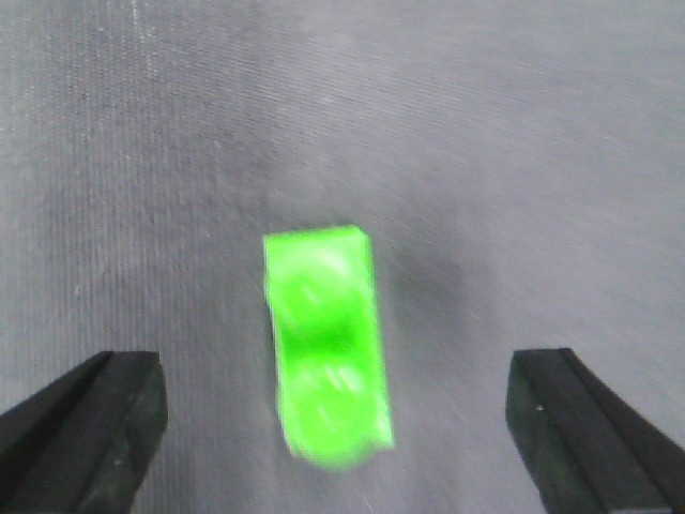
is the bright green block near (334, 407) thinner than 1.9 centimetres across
No.
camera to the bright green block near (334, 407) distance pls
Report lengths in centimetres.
16.3 centimetres.
